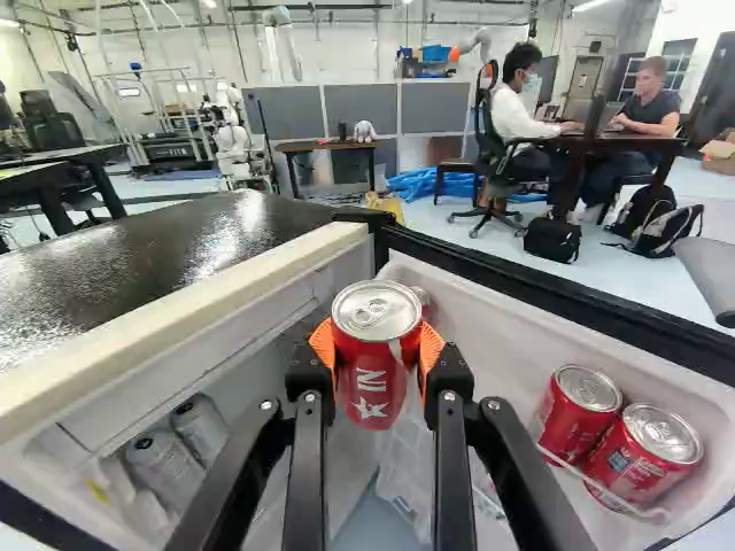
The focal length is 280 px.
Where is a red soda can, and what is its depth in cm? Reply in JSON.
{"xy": [376, 315], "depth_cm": 16.6}
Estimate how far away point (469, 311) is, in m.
0.348
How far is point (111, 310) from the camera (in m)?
0.253
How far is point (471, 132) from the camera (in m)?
3.566
